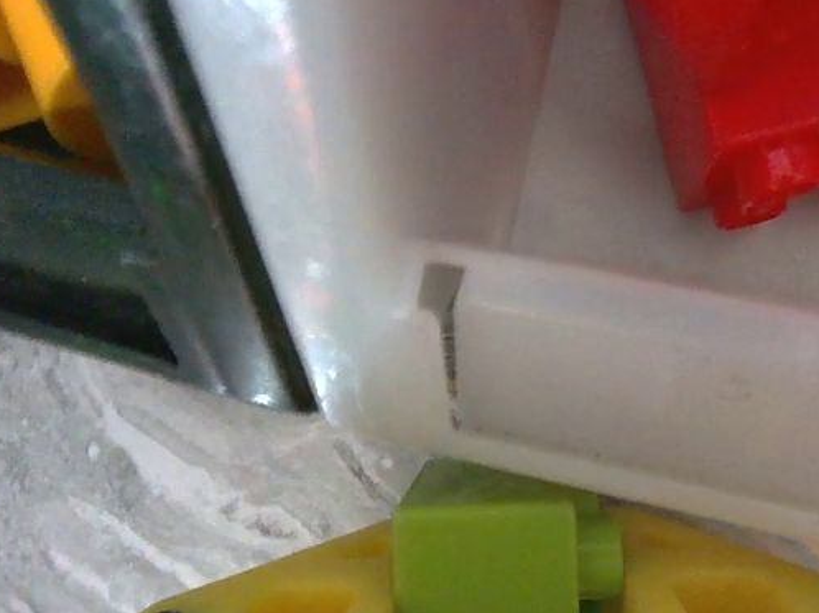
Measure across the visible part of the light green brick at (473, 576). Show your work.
Real span ≈ 2.0 cm
Edges: (393, 576), (579, 576)
Span in pixels = 579 - 393 = 186 px
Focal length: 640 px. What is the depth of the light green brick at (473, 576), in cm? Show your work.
Depth = focal length · real span / span in pixels = 640 · 2.0 / 186 = 6.9 cm
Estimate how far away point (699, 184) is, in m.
0.077
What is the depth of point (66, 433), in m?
0.112
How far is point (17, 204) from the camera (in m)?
0.065
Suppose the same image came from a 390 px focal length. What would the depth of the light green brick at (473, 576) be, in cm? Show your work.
Depth = focal length · real span / span in pixels = 390 · 2.0 / 186 = 4.2 cm
